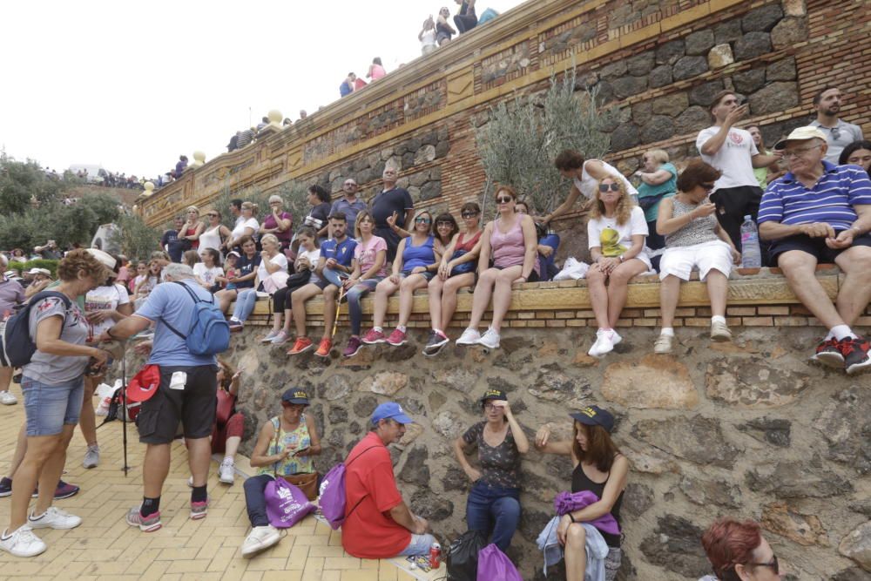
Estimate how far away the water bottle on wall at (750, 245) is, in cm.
326.2
